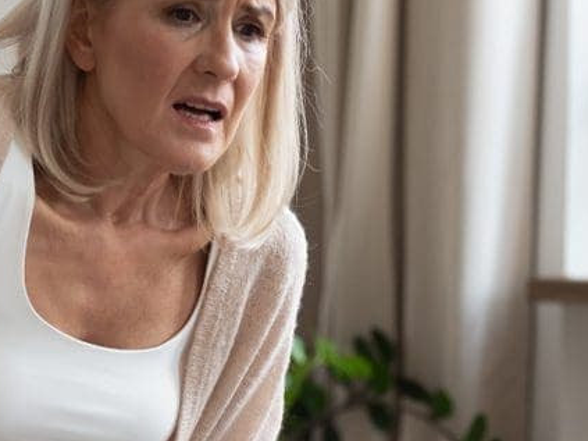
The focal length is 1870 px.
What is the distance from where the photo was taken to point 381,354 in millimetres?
2904

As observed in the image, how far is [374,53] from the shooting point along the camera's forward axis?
2922mm

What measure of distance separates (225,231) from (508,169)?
1.24 metres

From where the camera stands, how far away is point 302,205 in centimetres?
315

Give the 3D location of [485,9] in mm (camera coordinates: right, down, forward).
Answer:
(278, -308, 2766)

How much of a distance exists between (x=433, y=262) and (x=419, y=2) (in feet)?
1.33

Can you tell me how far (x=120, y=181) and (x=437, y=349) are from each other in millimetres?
1378

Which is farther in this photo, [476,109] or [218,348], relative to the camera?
[476,109]

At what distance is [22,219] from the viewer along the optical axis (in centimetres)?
148

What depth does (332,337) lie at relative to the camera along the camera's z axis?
3.01 metres

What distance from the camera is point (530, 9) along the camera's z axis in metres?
2.81

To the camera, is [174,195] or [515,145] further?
[515,145]

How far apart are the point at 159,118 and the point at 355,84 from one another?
1461 millimetres

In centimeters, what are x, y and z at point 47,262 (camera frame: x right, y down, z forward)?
(-20, 3, 152)

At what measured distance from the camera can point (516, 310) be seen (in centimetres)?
283

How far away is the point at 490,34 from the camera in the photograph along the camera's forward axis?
2765 millimetres

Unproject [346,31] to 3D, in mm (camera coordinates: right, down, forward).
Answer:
(84, -305, 3037)

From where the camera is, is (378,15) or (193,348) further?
(378,15)

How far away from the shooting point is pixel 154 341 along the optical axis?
62.2 inches

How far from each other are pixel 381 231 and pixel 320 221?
230 millimetres

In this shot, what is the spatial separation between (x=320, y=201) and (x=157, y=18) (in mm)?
1671
